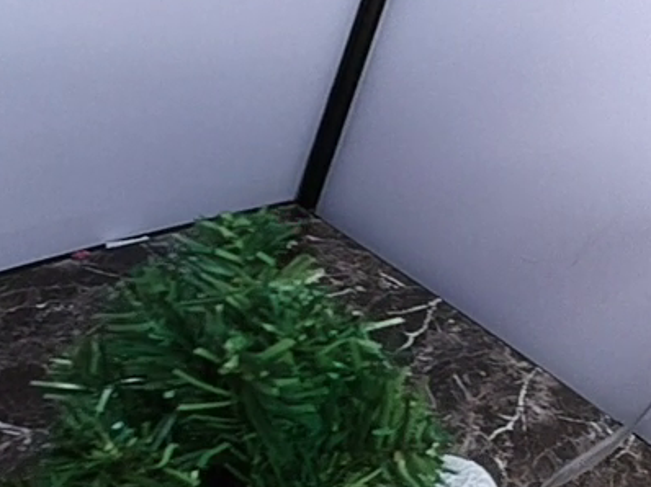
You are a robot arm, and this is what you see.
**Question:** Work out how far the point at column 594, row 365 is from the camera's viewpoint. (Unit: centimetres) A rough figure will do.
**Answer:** 75

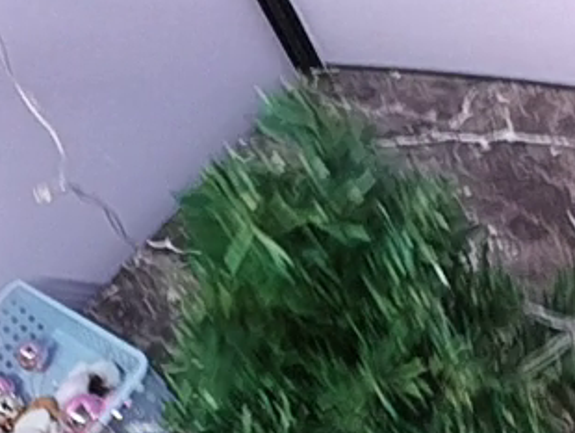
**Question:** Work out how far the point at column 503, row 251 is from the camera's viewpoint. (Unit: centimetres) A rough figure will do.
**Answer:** 51

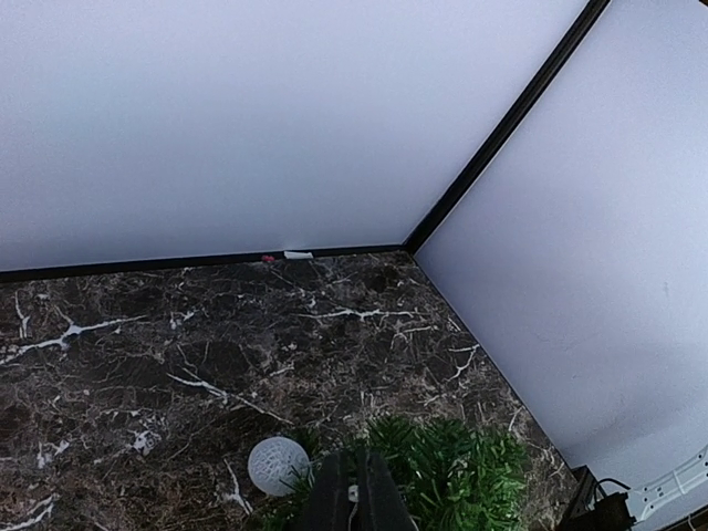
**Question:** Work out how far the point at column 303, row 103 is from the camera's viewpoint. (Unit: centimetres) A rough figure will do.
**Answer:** 49

